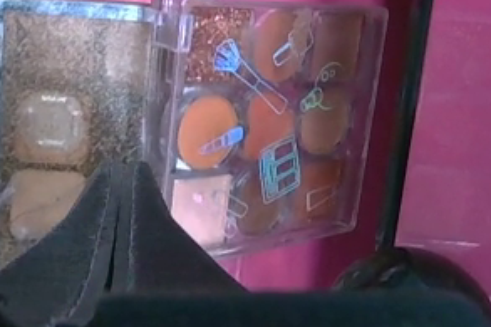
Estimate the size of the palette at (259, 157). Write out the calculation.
True size ≈ 6.4 cm
Endpoints: (253, 248), (270, 3)
Size in the image = √((270 - 253)² + (248 - 3)²) = 246 px
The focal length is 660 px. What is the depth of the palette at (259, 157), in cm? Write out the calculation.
Depth = focal length × true size / size in the image = 660 × 6.4 / 246 = 17.2 cm
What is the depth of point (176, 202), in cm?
16.0
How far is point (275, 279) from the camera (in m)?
0.199
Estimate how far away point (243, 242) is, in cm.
17.2
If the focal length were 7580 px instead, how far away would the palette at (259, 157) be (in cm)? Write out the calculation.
Depth = focal length × true size / size in the image = 7580 × 6.4 / 246 = 197.2 cm
